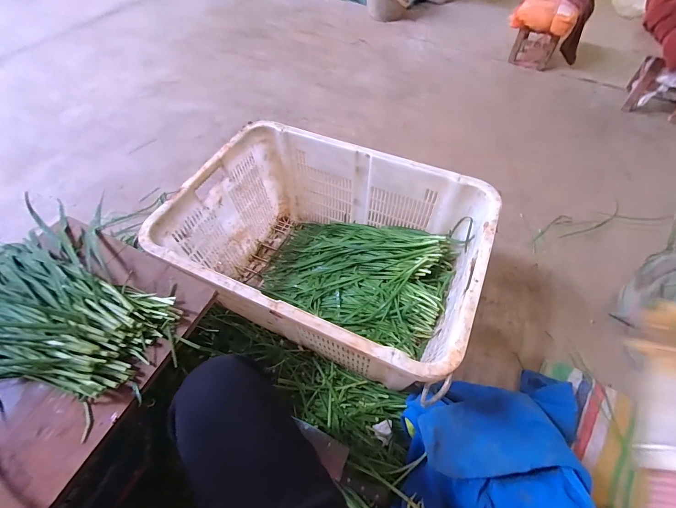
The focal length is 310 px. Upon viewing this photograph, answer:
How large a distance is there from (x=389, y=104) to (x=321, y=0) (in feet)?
3.992

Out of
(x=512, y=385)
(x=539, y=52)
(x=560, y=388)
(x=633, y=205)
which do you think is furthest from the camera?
(x=539, y=52)

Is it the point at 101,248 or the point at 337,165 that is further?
the point at 337,165

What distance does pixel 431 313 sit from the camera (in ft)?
2.443

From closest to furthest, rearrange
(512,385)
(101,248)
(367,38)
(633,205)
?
(101,248), (512,385), (633,205), (367,38)

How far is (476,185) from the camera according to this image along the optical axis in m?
0.699

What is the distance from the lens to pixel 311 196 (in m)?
1.017

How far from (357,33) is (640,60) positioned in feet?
4.614

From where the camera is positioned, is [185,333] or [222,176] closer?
[185,333]

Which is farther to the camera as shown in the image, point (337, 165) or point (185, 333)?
point (337, 165)

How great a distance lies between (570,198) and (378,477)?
45.23 inches

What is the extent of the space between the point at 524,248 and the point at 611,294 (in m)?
0.264

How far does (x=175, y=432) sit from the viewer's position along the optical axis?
1.296 feet

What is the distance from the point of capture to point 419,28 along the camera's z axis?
186.9cm

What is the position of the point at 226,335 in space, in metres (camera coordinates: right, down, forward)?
(-0.305, 0.224, 0.849)

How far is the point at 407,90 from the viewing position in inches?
63.42

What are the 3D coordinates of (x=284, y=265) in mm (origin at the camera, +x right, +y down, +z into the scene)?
(-175, 38, 1008)

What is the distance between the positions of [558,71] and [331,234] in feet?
5.375

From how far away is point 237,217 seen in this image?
3.064 ft

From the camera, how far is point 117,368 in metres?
0.472

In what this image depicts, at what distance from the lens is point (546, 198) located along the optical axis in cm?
115.4

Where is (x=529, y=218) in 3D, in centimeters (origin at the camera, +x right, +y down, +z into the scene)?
(67.8, -12.4, 110.1)

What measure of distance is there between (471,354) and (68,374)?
2.876 ft
